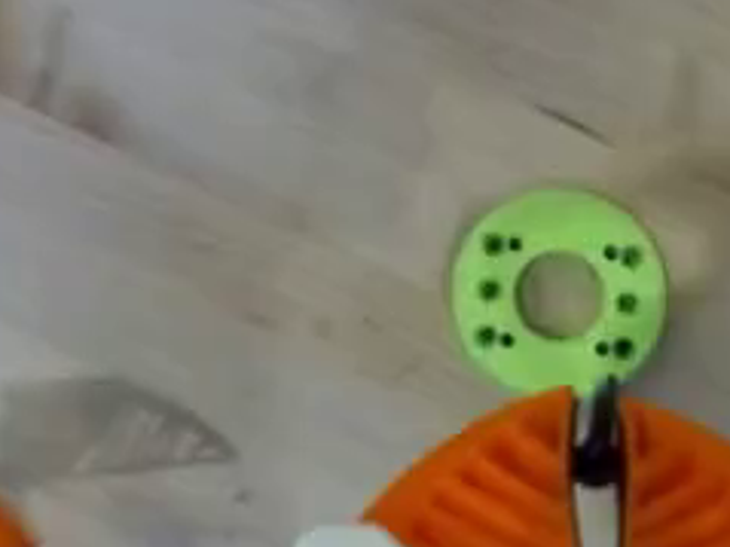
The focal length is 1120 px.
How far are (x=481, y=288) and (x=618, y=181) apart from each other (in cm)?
7.5

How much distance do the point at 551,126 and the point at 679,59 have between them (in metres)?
0.061

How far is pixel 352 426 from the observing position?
0.502m

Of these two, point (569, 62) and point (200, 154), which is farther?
point (200, 154)

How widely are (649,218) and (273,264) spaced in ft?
0.538

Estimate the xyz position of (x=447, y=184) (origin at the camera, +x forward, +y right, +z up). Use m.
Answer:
(0.485, 0.036, 0.038)

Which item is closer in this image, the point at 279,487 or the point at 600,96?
the point at 600,96

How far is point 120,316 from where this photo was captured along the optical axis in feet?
1.704

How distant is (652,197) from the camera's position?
1.534 ft

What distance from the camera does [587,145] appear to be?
0.472 meters

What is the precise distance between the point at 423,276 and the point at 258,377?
0.087 m

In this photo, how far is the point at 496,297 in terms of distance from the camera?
1.545 ft

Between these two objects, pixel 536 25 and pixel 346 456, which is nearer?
pixel 536 25

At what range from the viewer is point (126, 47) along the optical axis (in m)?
0.508

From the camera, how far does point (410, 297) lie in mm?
492

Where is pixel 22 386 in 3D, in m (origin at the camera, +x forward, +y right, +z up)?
(0.532, -0.149, -0.052)

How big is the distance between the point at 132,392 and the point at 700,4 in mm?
299

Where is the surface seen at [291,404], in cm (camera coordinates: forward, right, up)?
(50.7, -3.1, -5.9)

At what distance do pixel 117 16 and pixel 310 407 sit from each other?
18.4 centimetres

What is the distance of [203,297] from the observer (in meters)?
0.511

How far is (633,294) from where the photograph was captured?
0.456 metres
